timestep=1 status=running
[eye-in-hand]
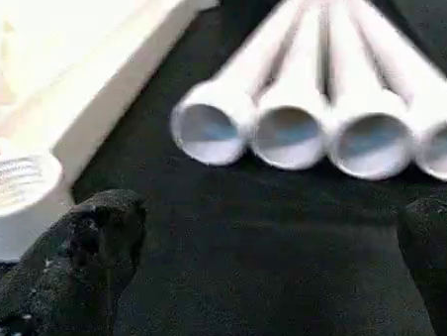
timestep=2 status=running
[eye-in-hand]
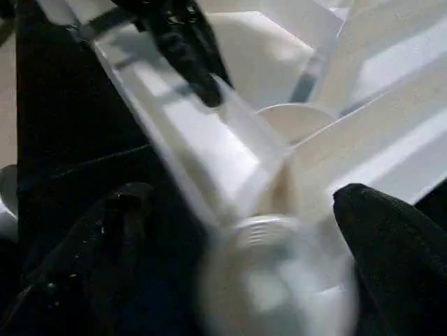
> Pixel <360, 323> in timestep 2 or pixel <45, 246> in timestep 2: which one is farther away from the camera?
pixel <45, 246> in timestep 2
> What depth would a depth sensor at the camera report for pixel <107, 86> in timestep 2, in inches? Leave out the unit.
9.6
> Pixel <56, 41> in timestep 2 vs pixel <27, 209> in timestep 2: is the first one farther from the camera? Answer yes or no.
yes
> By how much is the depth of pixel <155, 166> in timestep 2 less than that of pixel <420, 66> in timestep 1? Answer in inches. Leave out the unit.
5.0
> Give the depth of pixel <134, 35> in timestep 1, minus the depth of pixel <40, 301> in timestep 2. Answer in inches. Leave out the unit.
14.9
